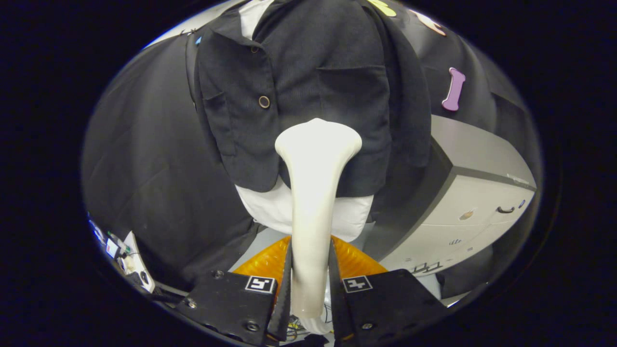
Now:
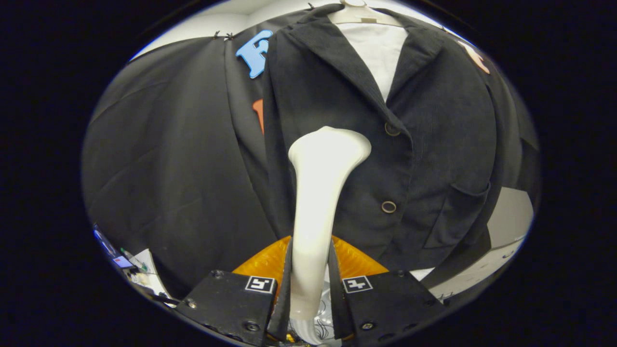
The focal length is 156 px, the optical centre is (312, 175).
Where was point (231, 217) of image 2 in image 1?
[197, 182]
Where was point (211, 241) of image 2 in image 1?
[182, 209]
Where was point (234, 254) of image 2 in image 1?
[207, 224]
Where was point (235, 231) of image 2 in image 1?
[202, 196]
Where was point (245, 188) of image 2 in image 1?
[206, 153]
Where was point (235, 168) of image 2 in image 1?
[196, 135]
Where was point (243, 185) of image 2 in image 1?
[204, 150]
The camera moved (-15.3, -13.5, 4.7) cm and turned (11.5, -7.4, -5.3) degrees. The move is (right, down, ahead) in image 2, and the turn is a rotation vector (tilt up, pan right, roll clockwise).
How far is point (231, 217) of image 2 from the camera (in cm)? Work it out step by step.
Same point in image 1: (197, 182)
Lens distortion: too large to triangulate
Estimated depth ≈ 81.5 cm
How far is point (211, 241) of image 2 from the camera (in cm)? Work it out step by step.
Same point in image 1: (182, 209)
Lens distortion: too large to triangulate
Estimated depth ≈ 69.9 cm
